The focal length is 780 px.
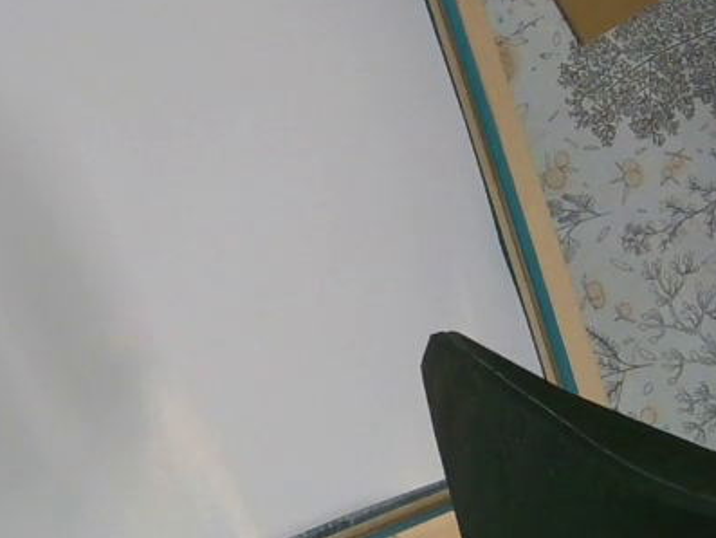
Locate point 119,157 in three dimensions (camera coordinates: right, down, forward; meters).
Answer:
(-0.105, -0.049, 0.328)

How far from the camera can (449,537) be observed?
1.171 ft

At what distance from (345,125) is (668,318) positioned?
20.1 cm

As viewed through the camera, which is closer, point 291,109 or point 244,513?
point 244,513

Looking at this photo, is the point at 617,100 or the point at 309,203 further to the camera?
the point at 617,100

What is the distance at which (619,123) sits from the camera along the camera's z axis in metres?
0.438

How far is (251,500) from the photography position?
33.9 centimetres

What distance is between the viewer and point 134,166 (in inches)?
13.00

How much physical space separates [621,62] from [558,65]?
0.040 m

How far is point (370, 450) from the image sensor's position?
0.364 metres

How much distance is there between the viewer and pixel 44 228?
31.2 centimetres

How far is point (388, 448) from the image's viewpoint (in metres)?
0.367

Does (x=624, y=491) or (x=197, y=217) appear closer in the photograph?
(x=624, y=491)

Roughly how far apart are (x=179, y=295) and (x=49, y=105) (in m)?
0.100

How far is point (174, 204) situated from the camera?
336mm

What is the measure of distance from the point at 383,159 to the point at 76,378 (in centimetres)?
17.5

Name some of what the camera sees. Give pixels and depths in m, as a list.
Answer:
- flowered desk [709,217]: 0.456 m

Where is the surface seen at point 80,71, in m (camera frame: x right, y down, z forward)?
(-0.122, -0.087, 0.323)
